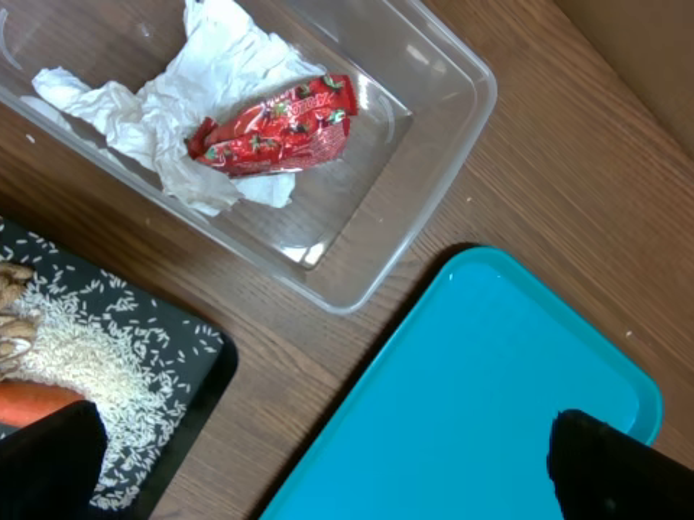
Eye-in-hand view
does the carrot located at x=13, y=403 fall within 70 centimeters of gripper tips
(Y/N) Y
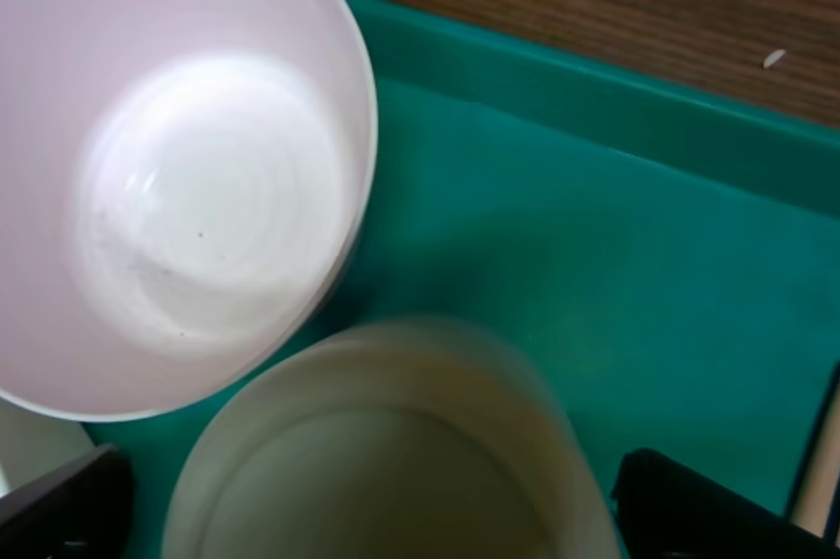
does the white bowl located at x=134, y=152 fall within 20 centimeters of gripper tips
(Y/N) Y
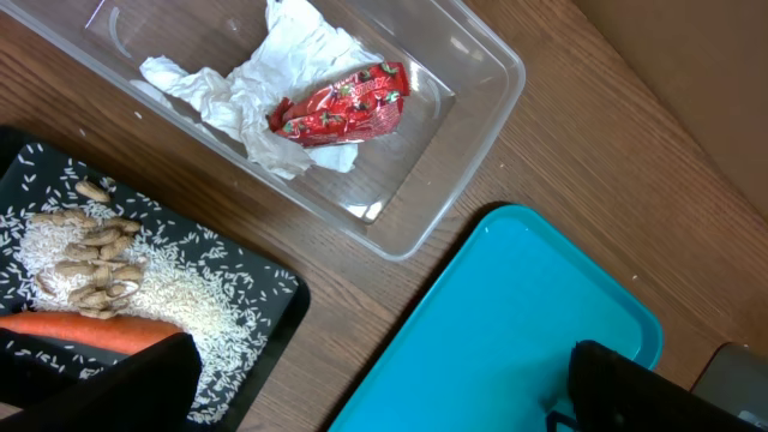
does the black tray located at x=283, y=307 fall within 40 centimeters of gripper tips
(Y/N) Y
